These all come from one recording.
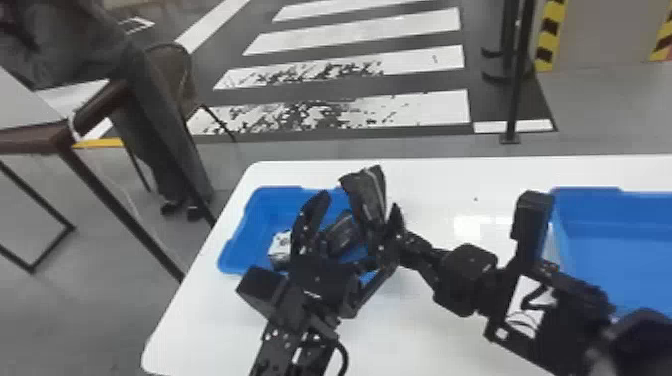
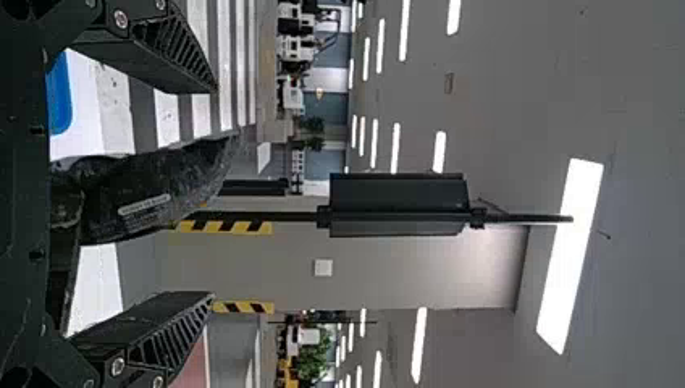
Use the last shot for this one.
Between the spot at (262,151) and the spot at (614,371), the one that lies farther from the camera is the spot at (262,151).
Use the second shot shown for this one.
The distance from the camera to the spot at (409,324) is 5.27m.
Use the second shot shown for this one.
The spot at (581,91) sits 2.09m from the camera.
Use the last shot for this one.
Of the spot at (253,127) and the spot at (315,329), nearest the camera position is the spot at (253,127).
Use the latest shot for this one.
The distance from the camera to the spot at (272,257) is 2.46m.
